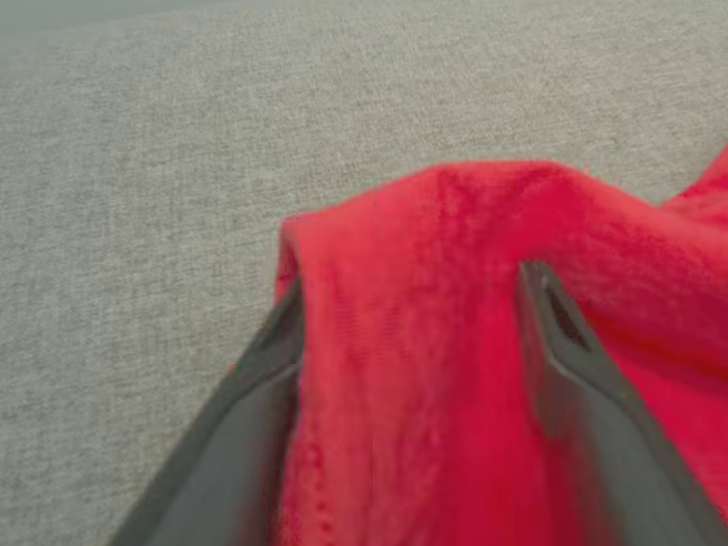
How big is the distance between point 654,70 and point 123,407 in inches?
7.66

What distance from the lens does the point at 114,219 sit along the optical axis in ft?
0.514

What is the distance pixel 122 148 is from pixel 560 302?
14.5 centimetres

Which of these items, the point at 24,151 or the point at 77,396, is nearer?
the point at 77,396

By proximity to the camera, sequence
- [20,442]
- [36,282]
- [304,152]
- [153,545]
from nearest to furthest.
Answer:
1. [153,545]
2. [20,442]
3. [36,282]
4. [304,152]

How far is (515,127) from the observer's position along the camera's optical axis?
16.7 centimetres

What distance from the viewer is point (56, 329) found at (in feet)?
0.449

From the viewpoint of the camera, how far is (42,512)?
0.113 metres

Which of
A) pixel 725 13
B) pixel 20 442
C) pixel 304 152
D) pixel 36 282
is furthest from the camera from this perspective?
pixel 725 13

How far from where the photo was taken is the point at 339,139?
16.9cm

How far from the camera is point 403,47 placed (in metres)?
0.201

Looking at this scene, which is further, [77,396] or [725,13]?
[725,13]

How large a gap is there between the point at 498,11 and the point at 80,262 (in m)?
0.182

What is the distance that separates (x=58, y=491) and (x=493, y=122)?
0.148 meters

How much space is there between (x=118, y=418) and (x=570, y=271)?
10.1 cm

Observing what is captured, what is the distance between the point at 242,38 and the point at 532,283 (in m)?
0.171

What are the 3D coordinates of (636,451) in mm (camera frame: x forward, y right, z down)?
(66, 34, 23)

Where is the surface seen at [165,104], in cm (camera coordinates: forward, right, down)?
(18.8, -6.7, -5.8)

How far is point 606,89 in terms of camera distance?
176 millimetres

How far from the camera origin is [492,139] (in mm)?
164

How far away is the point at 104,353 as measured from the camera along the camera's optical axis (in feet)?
0.433

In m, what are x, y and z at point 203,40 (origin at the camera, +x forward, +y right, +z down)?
(0.218, -0.064, -0.093)

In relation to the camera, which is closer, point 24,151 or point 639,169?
point 639,169
